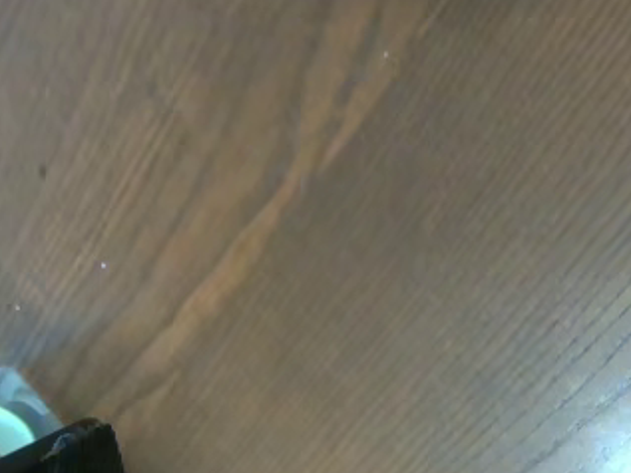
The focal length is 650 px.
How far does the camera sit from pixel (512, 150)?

The estimated depth of pixel (512, 150) from the camera is 26 centimetres.

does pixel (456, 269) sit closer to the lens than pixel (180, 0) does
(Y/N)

Y

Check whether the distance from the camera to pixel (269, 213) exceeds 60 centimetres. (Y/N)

N

